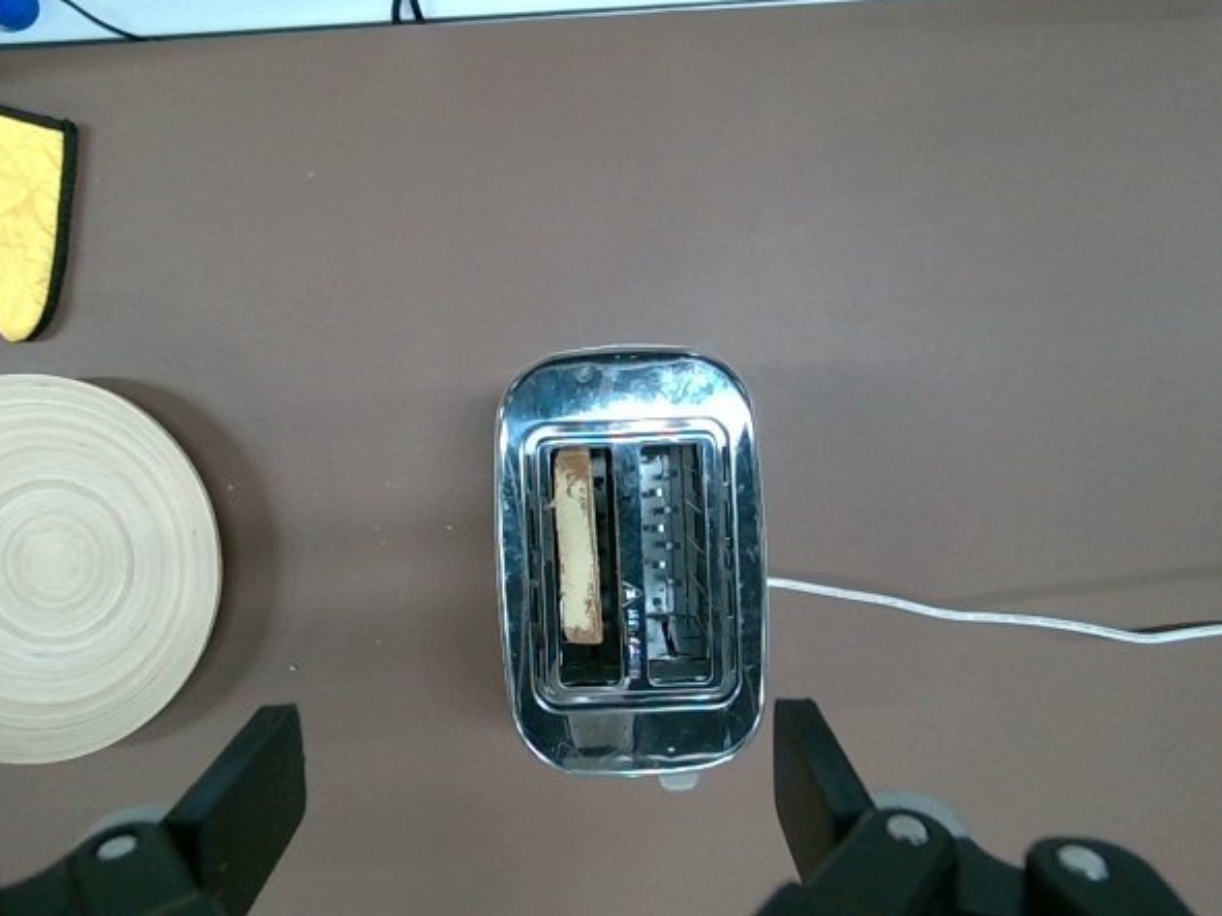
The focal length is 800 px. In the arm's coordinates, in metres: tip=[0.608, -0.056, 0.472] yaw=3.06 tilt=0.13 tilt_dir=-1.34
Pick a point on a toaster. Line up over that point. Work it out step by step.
Toaster: at (627, 412)
Where the gripper would land: (589, 536)
Error right in the image ≈ 0.022 m
Error up in the image ≈ 0.069 m
Image right, in the arm's axes = (cos(yaw), sin(yaw)) = (cos(3.06), sin(3.06)) = (-0.997, 0.082)
Image up, in the arm's axes = (-sin(yaw), cos(yaw)) = (-0.082, -0.997)
Move = error right * image right + error up * image up = 0.022 * (-0.997, 0.082) + 0.069 * (-0.082, -0.997) = (-0.028, -0.067) m
Goal = tip + move = (0.608, -0.056) + (-0.028, -0.067) = (0.580, -0.123) m
Length of the move = sqrt((-0.028)^2 + (-0.067)^2) = 0.073 m
Lined up before moving (within 0.02 m)? 0.073 >= 0.02, so no
